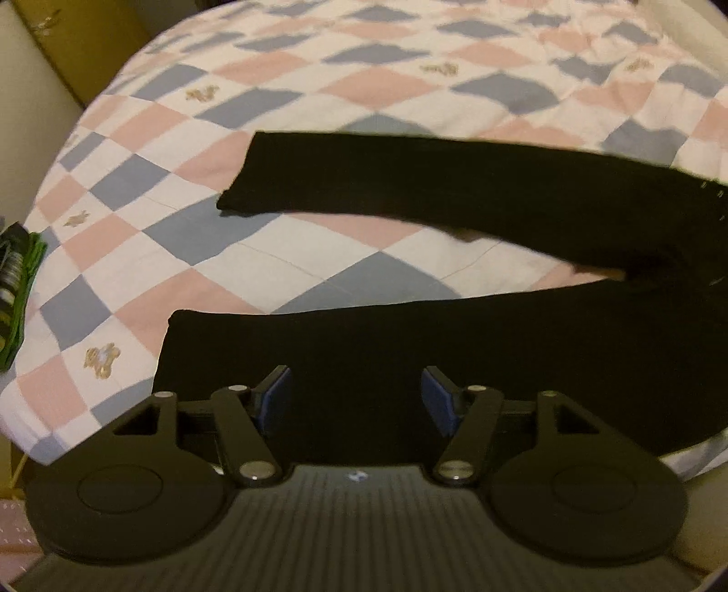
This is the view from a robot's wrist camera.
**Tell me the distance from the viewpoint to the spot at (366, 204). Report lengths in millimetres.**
about 399 millimetres

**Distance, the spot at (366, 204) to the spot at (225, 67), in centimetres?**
about 53.0 centimetres

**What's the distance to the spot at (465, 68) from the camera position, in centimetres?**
about 51.8 centimetres

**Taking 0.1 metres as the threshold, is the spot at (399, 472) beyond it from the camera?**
nope

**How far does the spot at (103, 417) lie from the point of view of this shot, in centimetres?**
about 30.5 centimetres

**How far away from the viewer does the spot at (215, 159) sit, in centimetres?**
about 49.3 centimetres

